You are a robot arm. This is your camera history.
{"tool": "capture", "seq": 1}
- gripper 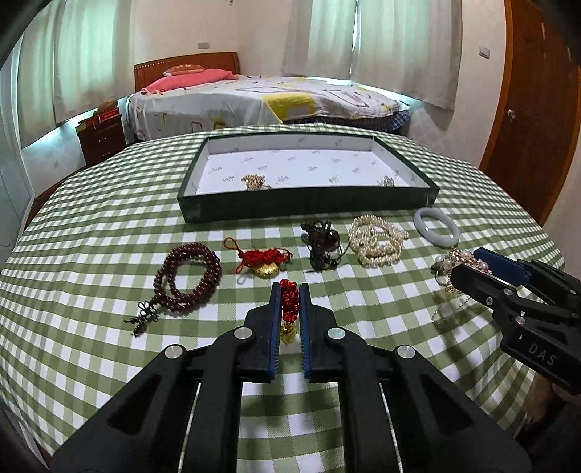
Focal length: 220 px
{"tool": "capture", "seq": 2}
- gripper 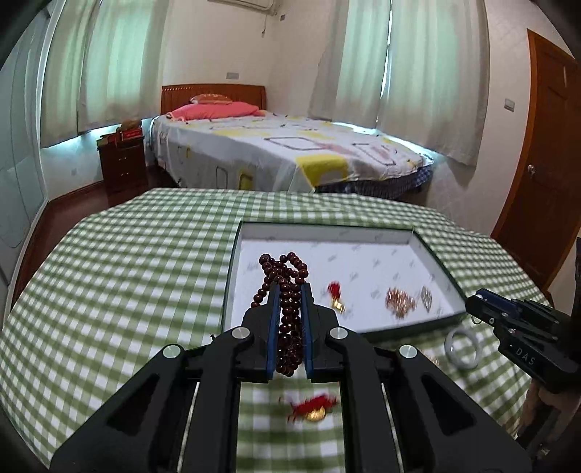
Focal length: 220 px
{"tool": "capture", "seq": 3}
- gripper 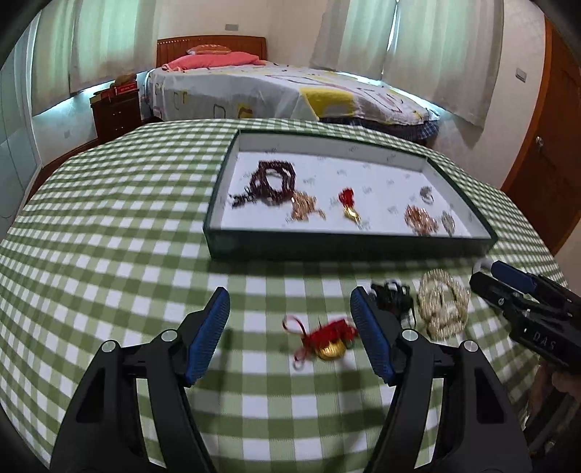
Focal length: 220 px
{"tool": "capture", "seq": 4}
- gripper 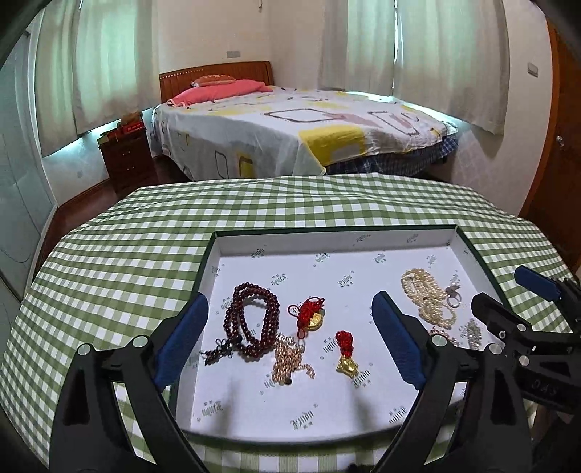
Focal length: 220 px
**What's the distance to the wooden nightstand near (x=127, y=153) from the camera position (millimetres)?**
~1455 millimeters

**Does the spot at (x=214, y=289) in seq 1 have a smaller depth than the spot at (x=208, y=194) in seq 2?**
yep

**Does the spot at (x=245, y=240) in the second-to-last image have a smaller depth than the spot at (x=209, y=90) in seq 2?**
yep

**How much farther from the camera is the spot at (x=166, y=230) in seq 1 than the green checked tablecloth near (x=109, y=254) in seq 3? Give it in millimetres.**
65 millimeters

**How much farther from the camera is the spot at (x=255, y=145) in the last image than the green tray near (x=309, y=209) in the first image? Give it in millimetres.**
318 millimeters

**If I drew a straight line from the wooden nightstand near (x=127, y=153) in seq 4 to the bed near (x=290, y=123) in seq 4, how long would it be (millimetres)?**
~1729 millimeters

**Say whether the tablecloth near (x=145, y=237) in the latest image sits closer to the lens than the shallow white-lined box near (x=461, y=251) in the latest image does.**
nope

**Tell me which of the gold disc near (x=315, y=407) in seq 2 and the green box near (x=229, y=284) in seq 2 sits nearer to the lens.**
the gold disc

